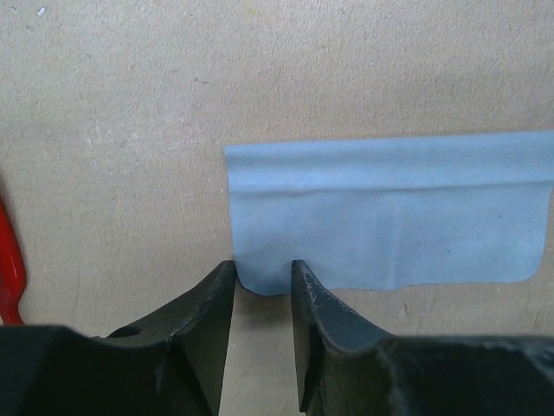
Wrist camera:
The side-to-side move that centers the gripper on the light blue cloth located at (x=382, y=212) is 5.2 cm right.
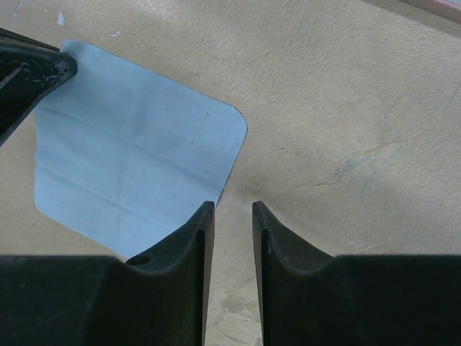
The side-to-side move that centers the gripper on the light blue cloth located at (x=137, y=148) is 6.2 cm left.
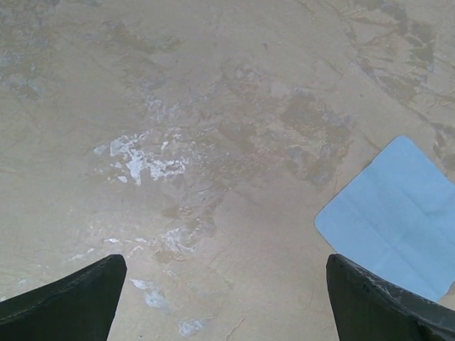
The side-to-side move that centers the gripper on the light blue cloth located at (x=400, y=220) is 15.9 cm right.
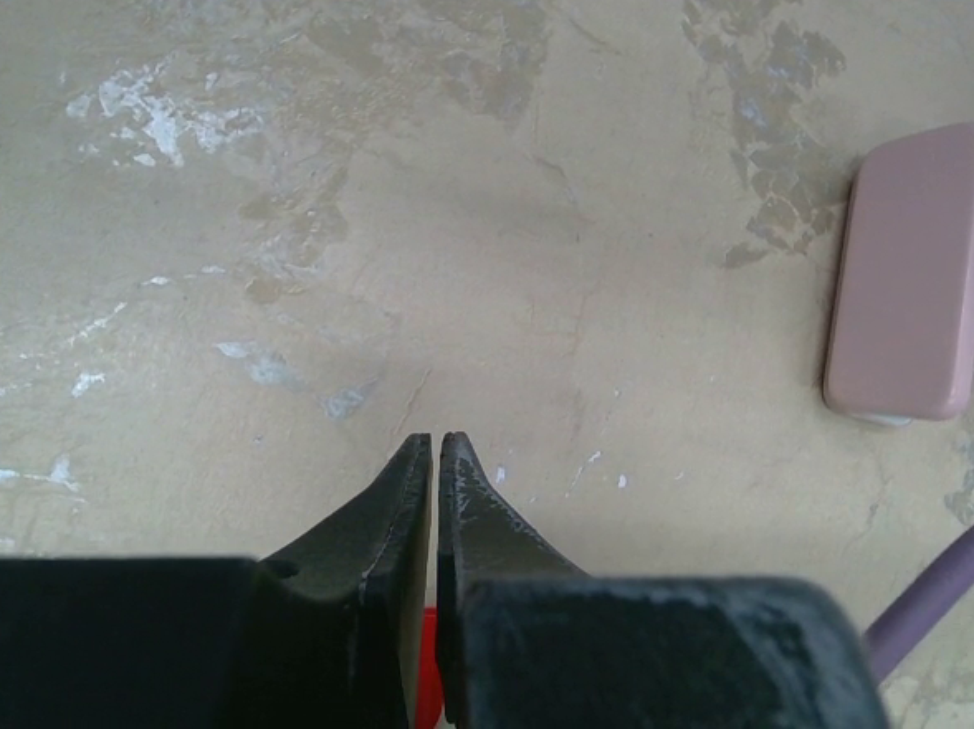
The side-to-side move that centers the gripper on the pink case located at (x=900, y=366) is 23.8 cm right.
